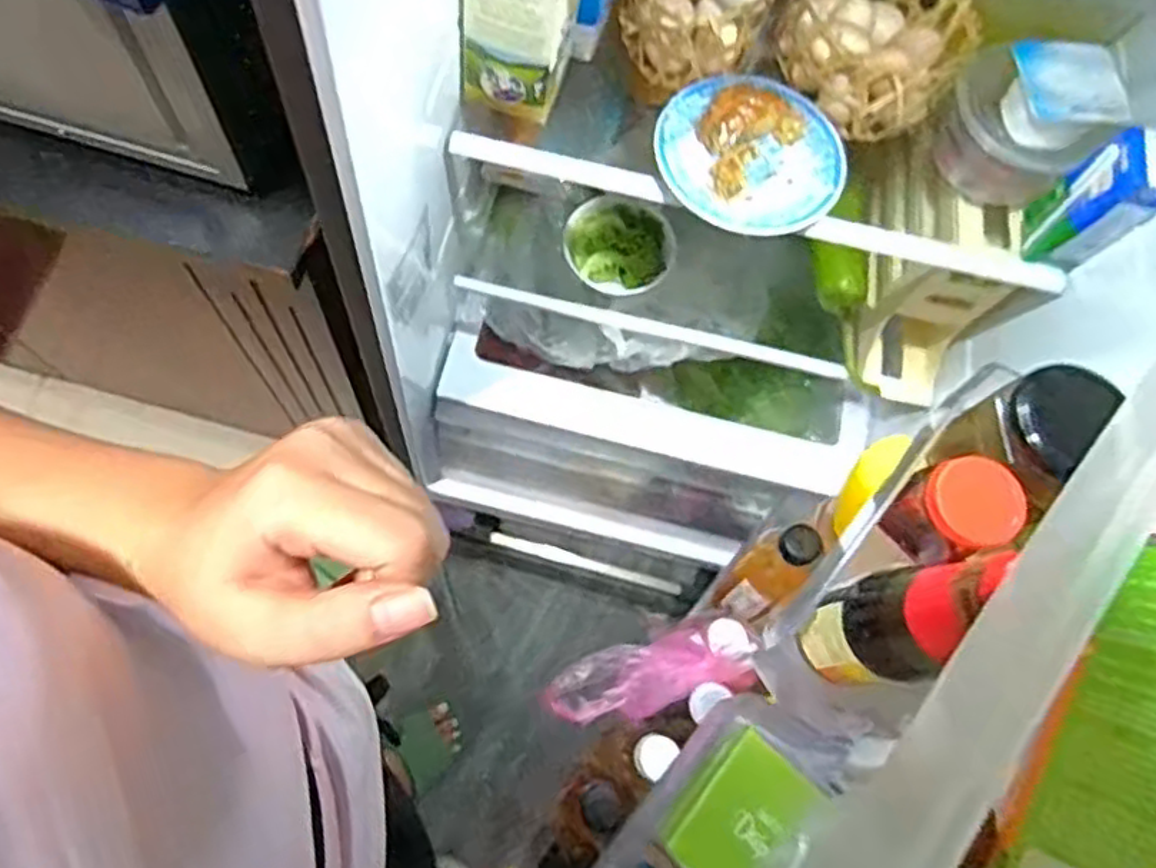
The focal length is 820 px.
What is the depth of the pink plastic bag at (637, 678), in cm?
62.1
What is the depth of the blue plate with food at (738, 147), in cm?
64.5
